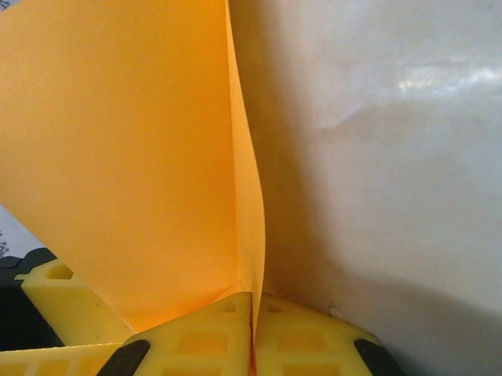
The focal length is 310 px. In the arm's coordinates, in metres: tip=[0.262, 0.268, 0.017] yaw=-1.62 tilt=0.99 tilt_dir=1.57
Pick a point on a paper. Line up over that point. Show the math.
Paper: pixel (128, 166)
Where the gripper would land: (273, 296)
Offset right in the image ~ -0.032 m
Offset up in the image ~ 0.040 m
Image right, in the arm's axes = (cos(yaw), sin(yaw)) = (cos(-1.62), sin(-1.62)) = (-0.049, -0.999)
Image up, in the arm's axes = (-sin(yaw), cos(yaw)) = (0.999, -0.049)
Move = offset right * image right + offset up * image up = -0.032 * (-0.049, -0.999) + 0.040 * (0.999, -0.049) = (0.042, 0.030) m
Goal = tip + move = (0.262, 0.268) + (0.042, 0.030) = (0.304, 0.298) m
Length of the move = sqrt(0.042**2 + 0.030**2) = 0.052 m
Lined up before the move (within 0.02 m)? 0.052 >= 0.02, so no
